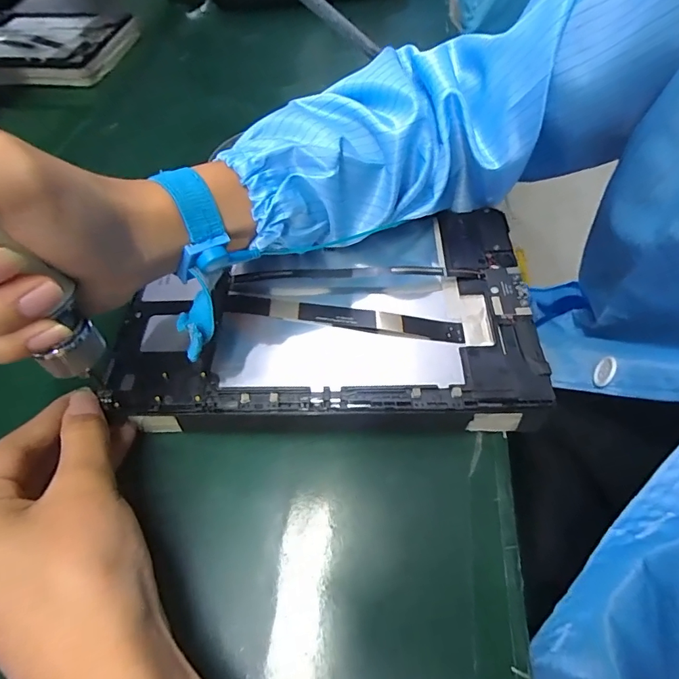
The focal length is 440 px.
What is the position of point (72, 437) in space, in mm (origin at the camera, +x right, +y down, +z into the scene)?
(-120, 44, 198)

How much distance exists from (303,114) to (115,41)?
1.522ft

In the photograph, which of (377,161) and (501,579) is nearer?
(501,579)

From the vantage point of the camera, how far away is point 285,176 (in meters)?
0.231

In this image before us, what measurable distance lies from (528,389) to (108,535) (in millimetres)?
197

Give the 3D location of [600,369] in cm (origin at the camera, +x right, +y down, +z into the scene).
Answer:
(16.8, 1.9, 28.4)

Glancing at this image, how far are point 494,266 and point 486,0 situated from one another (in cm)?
95.4

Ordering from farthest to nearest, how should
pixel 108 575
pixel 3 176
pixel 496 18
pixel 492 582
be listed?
pixel 496 18 > pixel 492 582 > pixel 108 575 > pixel 3 176

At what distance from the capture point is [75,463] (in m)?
0.186

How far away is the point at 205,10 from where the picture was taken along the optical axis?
61.9 cm

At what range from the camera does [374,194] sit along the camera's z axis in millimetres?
270

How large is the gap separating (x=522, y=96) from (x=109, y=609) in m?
0.297

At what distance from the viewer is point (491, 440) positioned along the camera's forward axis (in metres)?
0.238

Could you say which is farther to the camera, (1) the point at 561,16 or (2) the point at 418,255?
(2) the point at 418,255

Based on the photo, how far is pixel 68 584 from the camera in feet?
0.493

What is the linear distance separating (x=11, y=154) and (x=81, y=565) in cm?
13.7

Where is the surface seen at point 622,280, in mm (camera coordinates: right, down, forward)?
(180, -38, 281)

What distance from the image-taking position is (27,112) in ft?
1.825

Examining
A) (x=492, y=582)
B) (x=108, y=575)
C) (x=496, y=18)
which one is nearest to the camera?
(x=108, y=575)

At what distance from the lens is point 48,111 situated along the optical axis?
55.3 cm

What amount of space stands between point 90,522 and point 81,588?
0.076 feet

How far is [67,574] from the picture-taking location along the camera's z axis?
0.498 ft

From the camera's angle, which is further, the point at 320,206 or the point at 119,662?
the point at 320,206
